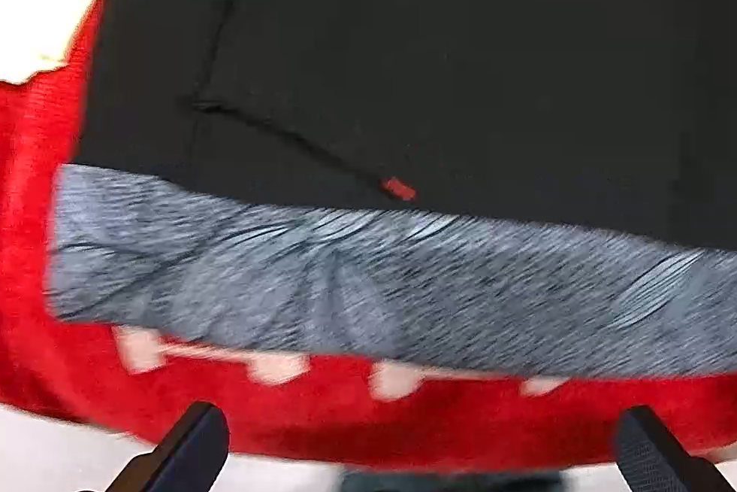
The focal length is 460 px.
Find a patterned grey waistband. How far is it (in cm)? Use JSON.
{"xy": [429, 290], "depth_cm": 11.1}
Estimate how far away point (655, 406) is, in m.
0.149
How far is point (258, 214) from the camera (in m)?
0.108
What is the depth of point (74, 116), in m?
0.120
